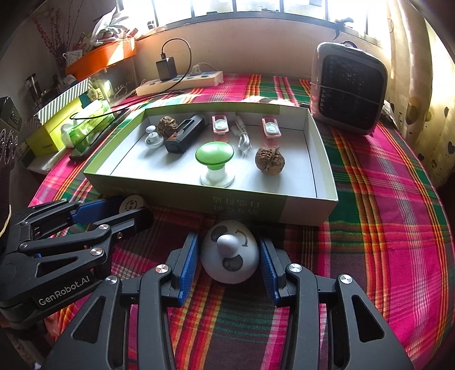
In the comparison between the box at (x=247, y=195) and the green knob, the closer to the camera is the box.
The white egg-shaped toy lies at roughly 0.10 metres from the camera.
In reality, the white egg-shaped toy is 0.04 metres wide.
